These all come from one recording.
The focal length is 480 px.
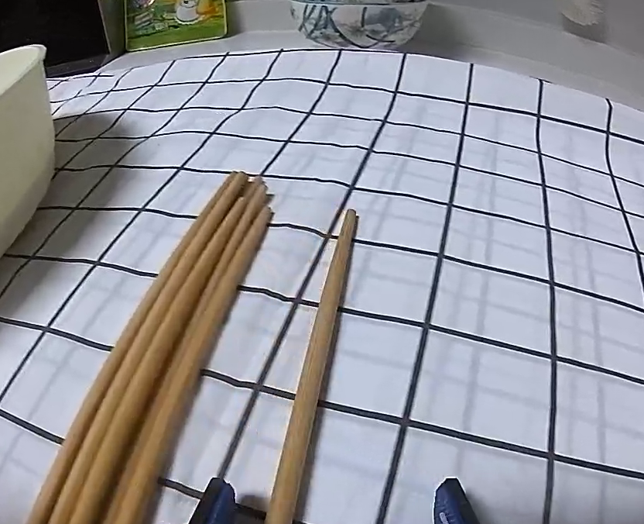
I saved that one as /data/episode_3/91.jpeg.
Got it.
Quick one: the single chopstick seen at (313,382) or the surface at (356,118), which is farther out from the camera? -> The surface at (356,118)
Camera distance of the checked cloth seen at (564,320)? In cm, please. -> Approx. 16.5 cm
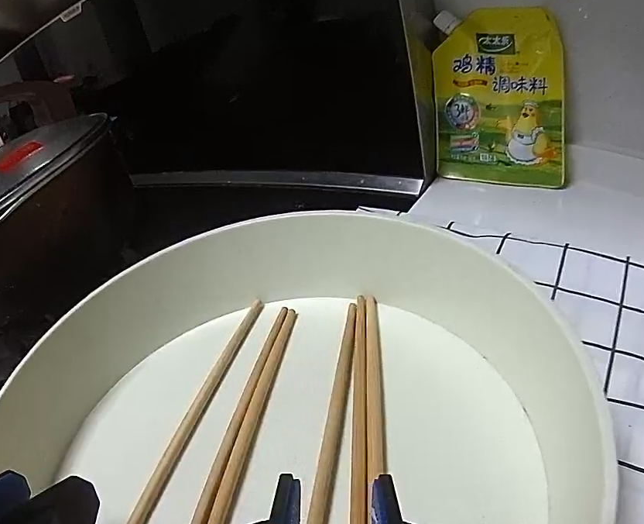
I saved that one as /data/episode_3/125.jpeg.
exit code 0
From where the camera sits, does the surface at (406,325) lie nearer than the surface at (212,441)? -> No
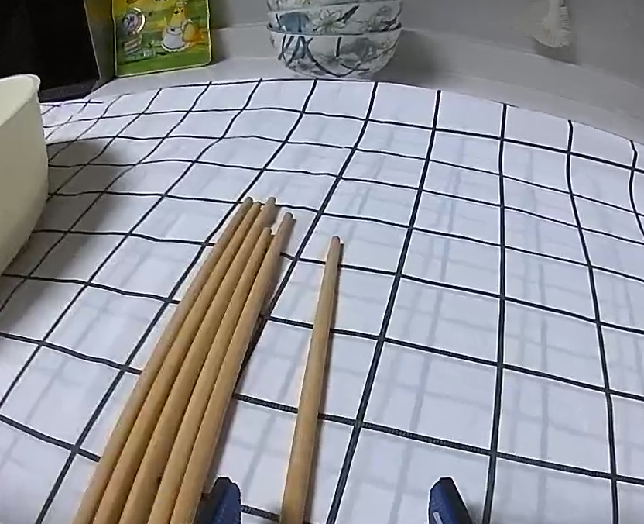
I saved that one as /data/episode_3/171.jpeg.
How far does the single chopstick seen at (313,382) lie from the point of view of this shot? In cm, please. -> Approx. 16.6 cm
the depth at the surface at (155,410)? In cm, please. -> Approx. 15.4 cm
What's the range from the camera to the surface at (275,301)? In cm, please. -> Approx. 20.1 cm
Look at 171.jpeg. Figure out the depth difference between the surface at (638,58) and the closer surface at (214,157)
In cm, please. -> Approx. 9.0 cm
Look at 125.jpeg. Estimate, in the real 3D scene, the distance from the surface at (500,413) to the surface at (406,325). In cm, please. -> Approx. 7.9 cm
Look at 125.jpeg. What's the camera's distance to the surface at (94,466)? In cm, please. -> Approx. 23.1 cm
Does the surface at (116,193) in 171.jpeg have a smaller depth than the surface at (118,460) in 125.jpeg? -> No
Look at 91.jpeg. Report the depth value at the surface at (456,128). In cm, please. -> Approx. 28.1 cm
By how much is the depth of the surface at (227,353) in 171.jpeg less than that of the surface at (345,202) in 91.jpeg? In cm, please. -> 4.7 cm
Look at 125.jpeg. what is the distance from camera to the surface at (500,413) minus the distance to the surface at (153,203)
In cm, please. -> Approx. -39.5 cm
